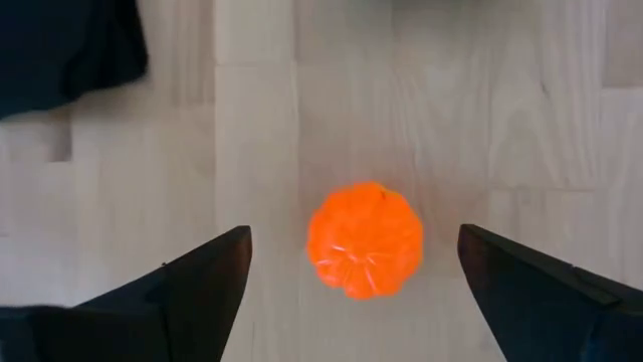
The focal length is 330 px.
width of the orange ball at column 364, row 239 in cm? 5 cm
